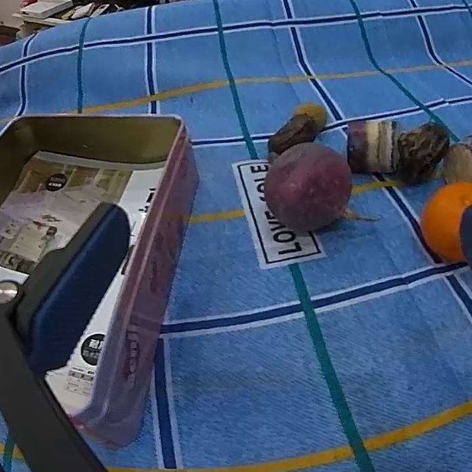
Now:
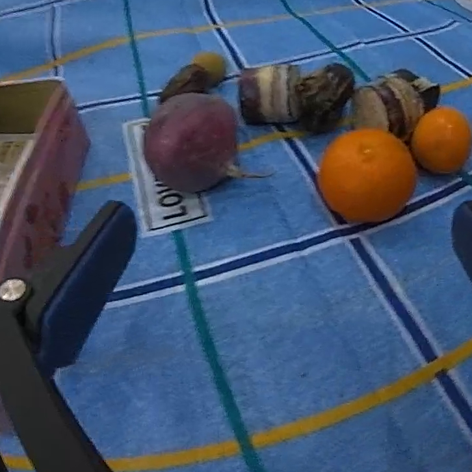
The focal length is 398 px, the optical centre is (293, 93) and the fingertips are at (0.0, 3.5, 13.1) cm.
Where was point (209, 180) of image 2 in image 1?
[324, 221]
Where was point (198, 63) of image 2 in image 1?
[307, 113]
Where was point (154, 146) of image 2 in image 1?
[281, 189]
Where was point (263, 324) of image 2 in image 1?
[375, 346]
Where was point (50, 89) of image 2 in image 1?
[171, 126]
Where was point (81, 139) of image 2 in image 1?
[193, 175]
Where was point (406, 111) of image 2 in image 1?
out of view
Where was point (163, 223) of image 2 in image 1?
[279, 257]
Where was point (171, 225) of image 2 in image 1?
[286, 259]
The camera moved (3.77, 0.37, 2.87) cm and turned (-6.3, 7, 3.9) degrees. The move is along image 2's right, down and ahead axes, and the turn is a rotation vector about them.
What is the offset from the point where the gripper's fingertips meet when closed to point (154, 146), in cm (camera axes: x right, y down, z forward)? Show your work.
Same point in image 1: (281, 189)
Lens distortion: too large to triangulate
Depth by eye ≈ 18.2 cm
Right of the camera ≈ -6.7 cm
Down from the camera ≈ 2.6 cm
Offset = (right, down, depth) − fingertips = (-6.7, 2.6, 18.2) − (0.0, 3.5, 13.1) = (-6.7, -0.9, 5.1) cm
Would the fingertips close on that exact spot? no
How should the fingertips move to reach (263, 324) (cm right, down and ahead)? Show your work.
Same point in image 1: (375, 346)
Lens distortion: too large to triangulate
Depth by eye ≈ 14.2 cm
Right of the camera ≈ -1.2 cm
Down from the camera ≈ 9.4 cm
Offset = (right, down, depth) − fingertips = (-1.2, 9.4, 14.2) − (0.0, 3.5, 13.1) = (-1.2, 5.9, 1.1) cm
Would the fingertips close on that exact spot? no
